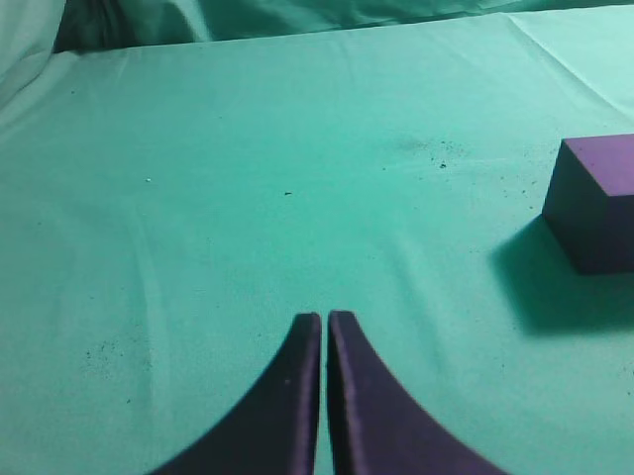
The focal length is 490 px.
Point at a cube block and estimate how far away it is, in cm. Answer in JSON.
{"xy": [596, 200], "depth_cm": 27.5}
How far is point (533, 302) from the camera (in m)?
0.288
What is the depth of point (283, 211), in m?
0.373
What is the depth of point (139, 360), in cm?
27.8
